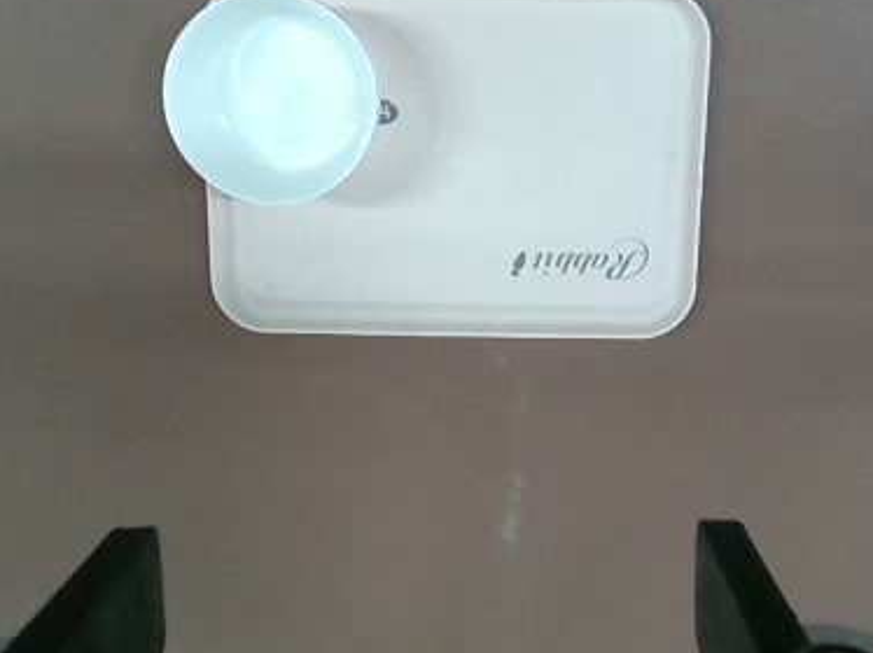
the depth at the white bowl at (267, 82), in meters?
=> 0.539
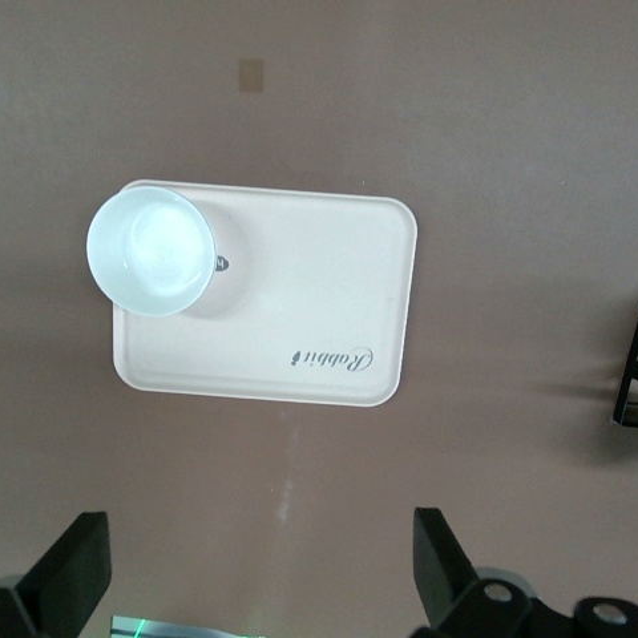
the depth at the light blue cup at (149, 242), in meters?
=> 0.514
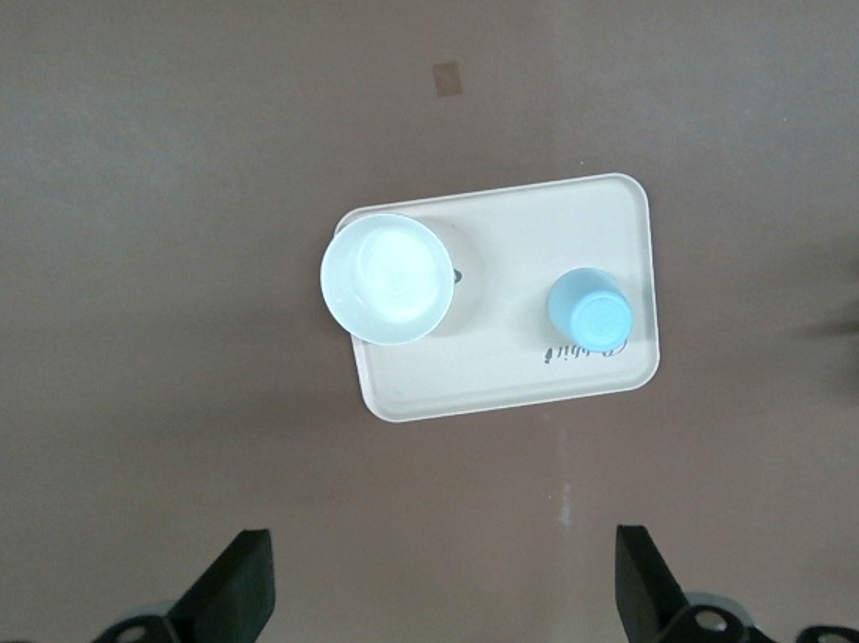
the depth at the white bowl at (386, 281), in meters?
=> 0.562
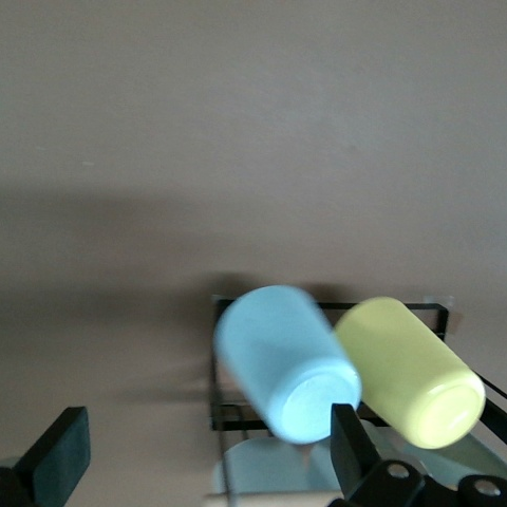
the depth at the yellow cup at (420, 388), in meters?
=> 0.267
